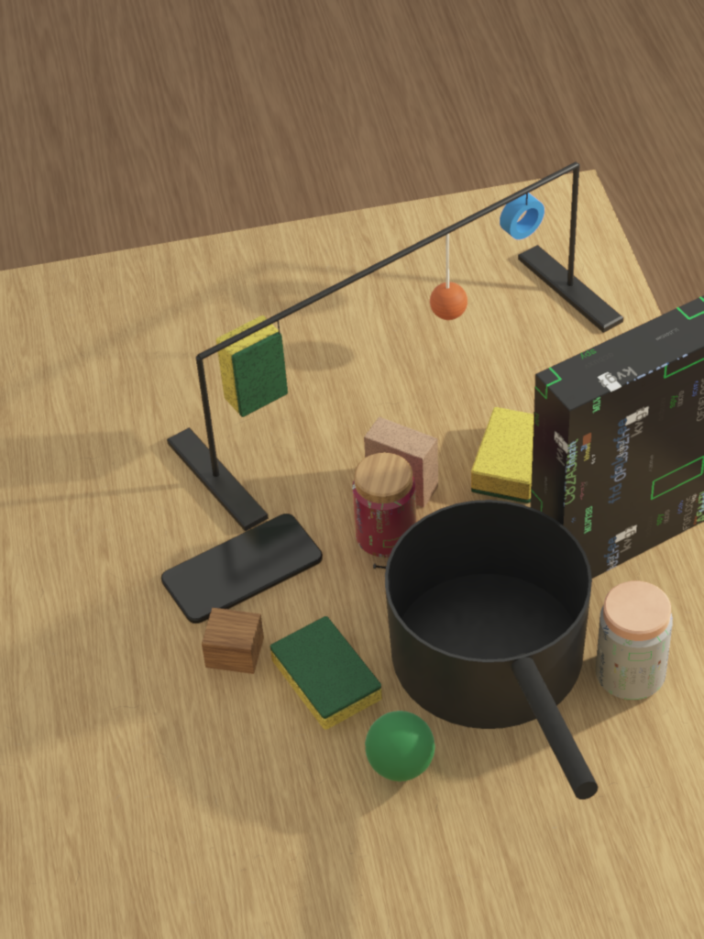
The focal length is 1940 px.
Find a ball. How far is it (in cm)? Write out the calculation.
Position in the image: (400, 745)
Edge pixels: (365, 745), (434, 745)
Apparent size = 434 - 365 = 69 px
True size ≈ 6.5 cm
Depth = focal length * true size / apparent size = 1940 * 6.5 / 69 = 182.8 cm
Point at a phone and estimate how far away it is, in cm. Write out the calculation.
Position in the image: (241, 568)
Edge pixels: (174, 601), (307, 534)
Apparent size = sqrt((307 - 174)^2 + (601 - 534)^2) = 149 px
True size ≈ 16.0 cm
Depth = focal length * true size / apparent size = 1940 * 16.0 / 149 = 208.3 cm
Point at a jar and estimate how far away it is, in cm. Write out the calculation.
Position in the image: (383, 502)
Edge pixels: (354, 507), (415, 503)
Apparent size = sqrt((415 - 354)^2 + (507 - 503)^2) = 61 px
True size ≈ 6.3 cm
Depth = focal length * true size / apparent size = 1940 * 6.3 / 61 = 200.4 cm
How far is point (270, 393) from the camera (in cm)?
208.9
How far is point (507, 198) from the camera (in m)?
2.123
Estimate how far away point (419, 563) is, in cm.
196.9
